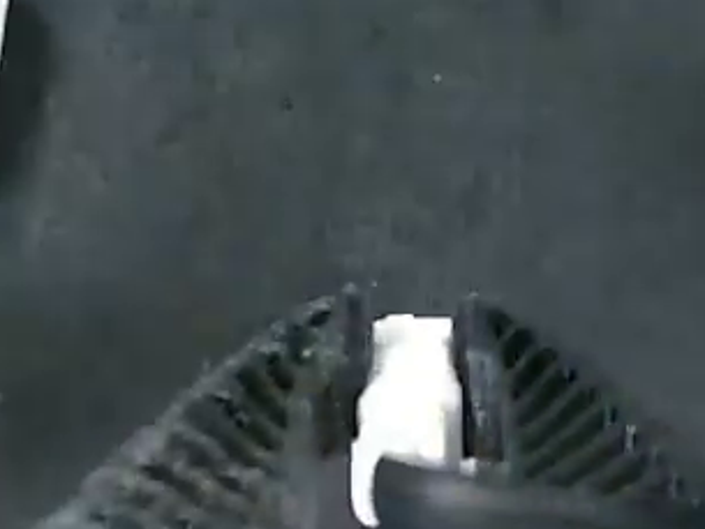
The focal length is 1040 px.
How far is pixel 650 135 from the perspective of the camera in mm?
211

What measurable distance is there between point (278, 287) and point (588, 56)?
82 mm

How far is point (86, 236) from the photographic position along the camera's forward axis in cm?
23.2

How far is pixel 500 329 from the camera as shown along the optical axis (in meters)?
0.13

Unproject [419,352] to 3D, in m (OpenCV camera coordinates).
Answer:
(0.008, 0.010, 0.125)

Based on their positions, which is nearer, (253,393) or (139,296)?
(253,393)

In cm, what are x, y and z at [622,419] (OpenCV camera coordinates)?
(2.8, 1.6, 10.7)

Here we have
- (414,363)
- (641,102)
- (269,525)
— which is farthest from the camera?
(641,102)

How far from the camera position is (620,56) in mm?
211

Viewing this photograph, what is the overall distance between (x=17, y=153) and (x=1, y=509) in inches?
2.99

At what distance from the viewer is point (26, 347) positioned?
236 mm

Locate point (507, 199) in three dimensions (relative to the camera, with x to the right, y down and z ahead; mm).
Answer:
(32, -14, 217)

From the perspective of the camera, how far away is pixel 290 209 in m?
0.22

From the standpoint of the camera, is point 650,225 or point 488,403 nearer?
point 488,403

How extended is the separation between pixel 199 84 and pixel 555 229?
0.266 ft

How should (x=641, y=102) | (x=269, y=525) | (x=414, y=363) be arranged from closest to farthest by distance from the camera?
1. (x=269, y=525)
2. (x=414, y=363)
3. (x=641, y=102)

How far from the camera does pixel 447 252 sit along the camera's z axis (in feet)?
0.72

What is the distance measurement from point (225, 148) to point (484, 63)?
0.06m

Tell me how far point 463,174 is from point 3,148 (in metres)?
0.10

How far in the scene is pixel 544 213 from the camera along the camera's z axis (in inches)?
8.50

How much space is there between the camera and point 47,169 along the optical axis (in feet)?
0.76

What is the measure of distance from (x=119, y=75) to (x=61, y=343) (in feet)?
0.19

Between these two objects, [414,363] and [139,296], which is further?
[139,296]
